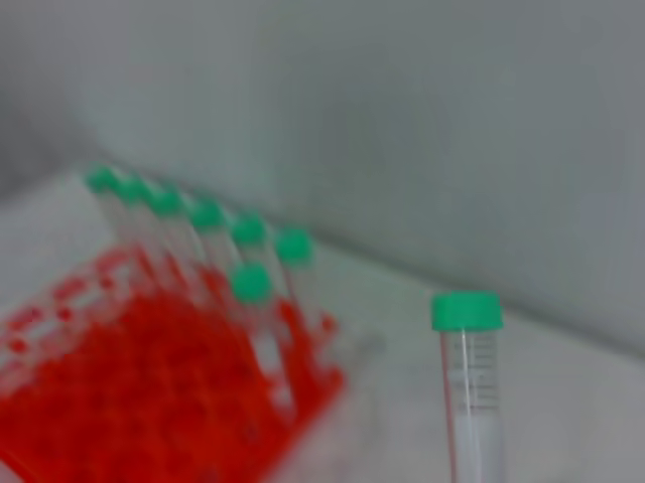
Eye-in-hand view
Between pixel (27, 365) and pixel (171, 176), which is further from where the shot was taken? -> pixel (171, 176)
Using depth, how far is pixel (503, 134) from pixel (615, 233)? Roughly is fine. Write numbers in words. -> ten centimetres
What's the distance between pixel (531, 120) and pixel (27, 365)? Roughly is fine. Write numbers in words. -> thirty-seven centimetres
Estimate the distance that separates pixel (229, 330) and pixel (171, 176). Roughly is fine. Write numbers in words. -> thirty-five centimetres
depth from camera for pixel (531, 120)
Roughly is fine. Write numbers in words. -> thirty-nine centimetres
Pixel (615, 233) and pixel (206, 36): how much farther off is the second one? Roughly is fine. Write numbers in words. -> fourteen centimetres
Guess how far pixel (503, 134) is from the lens. Roughly is fine. Write numbers in words. -> forty-one centimetres
Distance of pixel (229, 330) from camera < 90 centimetres? True or false? -> true
